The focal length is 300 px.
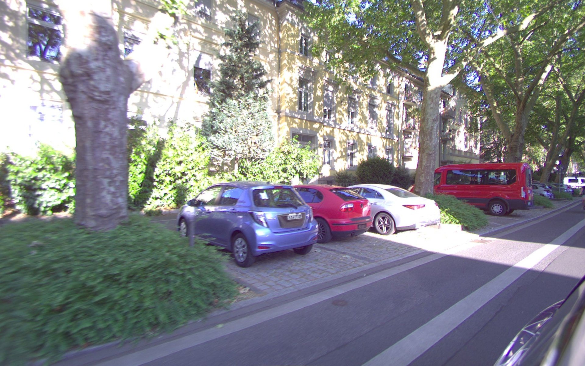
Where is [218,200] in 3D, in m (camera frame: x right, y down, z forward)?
(-1.48, 0.42, 6.35)

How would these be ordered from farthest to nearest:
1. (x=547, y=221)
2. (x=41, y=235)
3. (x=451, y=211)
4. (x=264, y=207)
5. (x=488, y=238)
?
(x=547, y=221), (x=451, y=211), (x=488, y=238), (x=264, y=207), (x=41, y=235)

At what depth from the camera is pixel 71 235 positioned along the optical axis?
403 cm

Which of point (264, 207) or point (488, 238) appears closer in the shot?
point (264, 207)

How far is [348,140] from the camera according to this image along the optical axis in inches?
1016

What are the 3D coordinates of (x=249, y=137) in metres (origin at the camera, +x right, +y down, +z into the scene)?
(-1.80, -1.87, 14.07)

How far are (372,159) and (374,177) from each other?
148cm

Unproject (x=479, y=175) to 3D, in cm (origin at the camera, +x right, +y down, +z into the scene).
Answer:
(940, -18, 1492)

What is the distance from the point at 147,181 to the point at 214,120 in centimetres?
432

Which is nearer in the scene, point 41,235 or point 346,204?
point 41,235

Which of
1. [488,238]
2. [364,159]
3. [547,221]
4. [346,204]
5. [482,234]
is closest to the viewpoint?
[346,204]

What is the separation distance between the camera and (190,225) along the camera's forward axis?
696 cm

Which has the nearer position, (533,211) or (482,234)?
(482,234)

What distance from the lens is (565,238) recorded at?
816 cm

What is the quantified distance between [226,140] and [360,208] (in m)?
7.74

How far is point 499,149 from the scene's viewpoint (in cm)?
5932

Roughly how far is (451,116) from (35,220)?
145 feet

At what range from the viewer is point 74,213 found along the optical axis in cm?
441

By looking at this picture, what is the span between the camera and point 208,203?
679cm

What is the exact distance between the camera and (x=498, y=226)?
1069cm

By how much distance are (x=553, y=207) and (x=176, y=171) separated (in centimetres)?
2151

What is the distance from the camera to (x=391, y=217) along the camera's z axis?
870cm

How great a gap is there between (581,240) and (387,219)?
484 cm
